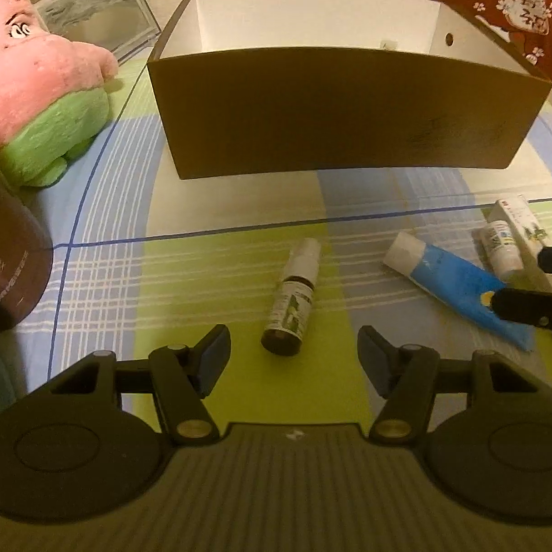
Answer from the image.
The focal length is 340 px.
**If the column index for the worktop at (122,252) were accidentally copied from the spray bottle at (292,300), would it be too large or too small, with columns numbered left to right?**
too large

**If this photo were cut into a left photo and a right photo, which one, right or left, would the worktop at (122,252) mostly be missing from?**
right

